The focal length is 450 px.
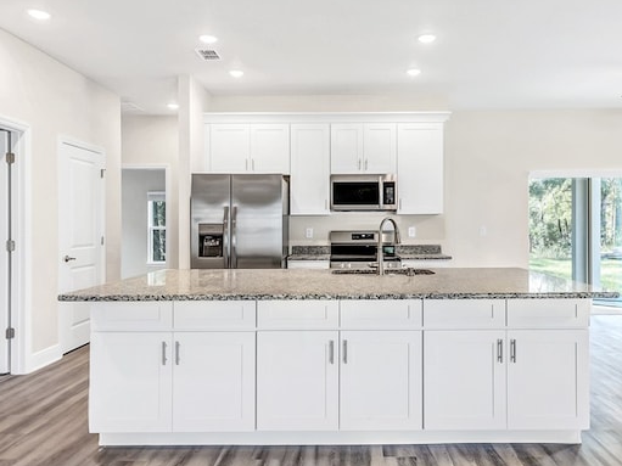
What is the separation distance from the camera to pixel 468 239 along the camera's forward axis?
18.9 ft

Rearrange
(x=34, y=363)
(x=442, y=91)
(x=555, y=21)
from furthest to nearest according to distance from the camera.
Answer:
(x=442, y=91), (x=34, y=363), (x=555, y=21)

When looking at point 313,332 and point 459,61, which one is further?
point 459,61

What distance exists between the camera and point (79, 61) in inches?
167

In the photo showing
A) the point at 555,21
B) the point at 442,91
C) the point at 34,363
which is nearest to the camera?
the point at 555,21

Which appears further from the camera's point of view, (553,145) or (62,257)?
(553,145)

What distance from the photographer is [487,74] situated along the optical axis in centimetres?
436

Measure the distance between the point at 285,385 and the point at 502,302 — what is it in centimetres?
123

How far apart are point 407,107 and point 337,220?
61.7 inches

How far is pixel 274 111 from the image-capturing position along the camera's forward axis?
5.32 meters

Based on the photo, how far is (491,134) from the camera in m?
5.77

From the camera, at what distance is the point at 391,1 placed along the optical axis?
9.74 feet

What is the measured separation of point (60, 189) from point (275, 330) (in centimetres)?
295

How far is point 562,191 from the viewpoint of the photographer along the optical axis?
23.2 ft

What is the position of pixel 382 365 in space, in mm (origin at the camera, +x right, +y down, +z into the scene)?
(385, 705, 2403)

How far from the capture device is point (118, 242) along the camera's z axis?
17.7ft

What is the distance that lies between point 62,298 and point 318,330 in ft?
4.25

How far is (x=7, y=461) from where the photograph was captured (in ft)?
8.08

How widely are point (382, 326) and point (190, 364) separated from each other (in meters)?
1.04

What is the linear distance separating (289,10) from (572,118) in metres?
4.37

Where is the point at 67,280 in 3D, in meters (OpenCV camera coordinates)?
(-2.27, 0.44, 4.41)

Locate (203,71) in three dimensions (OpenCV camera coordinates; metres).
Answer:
(-1.03, -1.58, 4.47)

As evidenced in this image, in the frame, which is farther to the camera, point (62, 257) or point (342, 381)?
point (62, 257)
